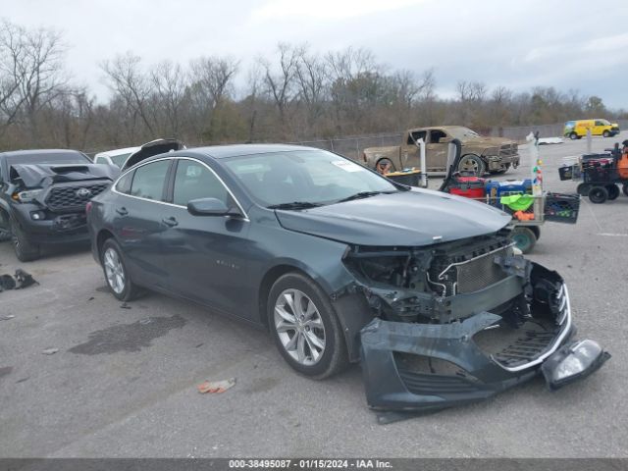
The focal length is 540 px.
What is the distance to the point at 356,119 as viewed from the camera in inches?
2343

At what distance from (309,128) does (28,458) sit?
172 feet

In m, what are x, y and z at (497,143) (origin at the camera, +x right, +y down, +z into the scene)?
(5.97, -2.99, 17.67)

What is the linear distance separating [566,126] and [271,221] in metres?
54.7

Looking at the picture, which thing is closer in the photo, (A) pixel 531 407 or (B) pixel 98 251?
(A) pixel 531 407

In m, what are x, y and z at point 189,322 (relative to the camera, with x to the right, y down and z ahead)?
(-1.23, 0.86, 5.39)

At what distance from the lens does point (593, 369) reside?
333 cm

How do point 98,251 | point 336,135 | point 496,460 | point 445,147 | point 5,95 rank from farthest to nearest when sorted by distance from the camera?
point 336,135 > point 5,95 > point 445,147 > point 98,251 > point 496,460

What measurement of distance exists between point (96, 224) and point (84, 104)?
139 ft

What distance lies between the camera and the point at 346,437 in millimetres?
3168

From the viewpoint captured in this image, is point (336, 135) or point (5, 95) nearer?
point (5, 95)

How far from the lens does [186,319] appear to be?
18.0ft

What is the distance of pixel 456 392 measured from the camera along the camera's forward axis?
3.24m

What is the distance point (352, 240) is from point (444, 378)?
104 cm

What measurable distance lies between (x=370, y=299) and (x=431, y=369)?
1.94 ft

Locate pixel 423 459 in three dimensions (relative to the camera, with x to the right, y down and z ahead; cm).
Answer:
(58, 120, 289)

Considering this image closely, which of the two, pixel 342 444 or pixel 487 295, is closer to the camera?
pixel 342 444

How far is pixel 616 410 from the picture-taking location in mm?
3197

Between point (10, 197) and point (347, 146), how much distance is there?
104 ft

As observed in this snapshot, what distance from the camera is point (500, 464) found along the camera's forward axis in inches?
110

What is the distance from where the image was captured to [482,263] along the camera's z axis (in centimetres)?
385

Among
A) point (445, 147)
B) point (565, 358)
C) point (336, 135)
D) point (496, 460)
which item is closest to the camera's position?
point (496, 460)

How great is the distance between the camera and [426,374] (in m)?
3.37
